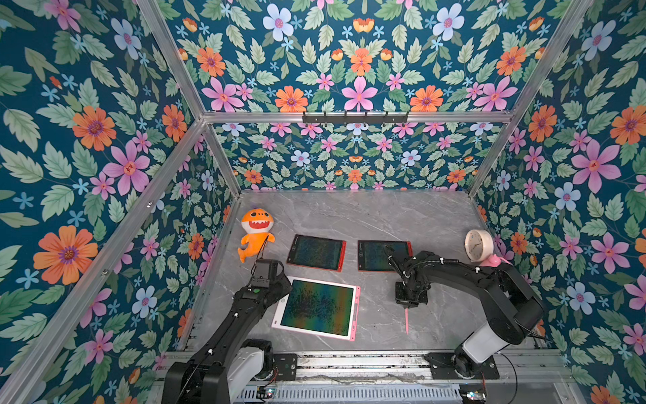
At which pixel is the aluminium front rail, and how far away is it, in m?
(312, 366), 0.767 m
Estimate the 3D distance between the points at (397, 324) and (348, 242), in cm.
36.2
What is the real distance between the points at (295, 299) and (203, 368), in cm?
47.3
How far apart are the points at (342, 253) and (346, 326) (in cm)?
28.1
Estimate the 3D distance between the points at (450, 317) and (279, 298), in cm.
58.6
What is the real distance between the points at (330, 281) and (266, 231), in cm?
33.4
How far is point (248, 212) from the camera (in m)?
1.021
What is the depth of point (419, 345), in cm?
79.7
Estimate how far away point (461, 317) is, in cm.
85.0
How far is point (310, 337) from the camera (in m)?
0.812
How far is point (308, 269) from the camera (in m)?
0.965
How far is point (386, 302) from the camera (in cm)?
88.8
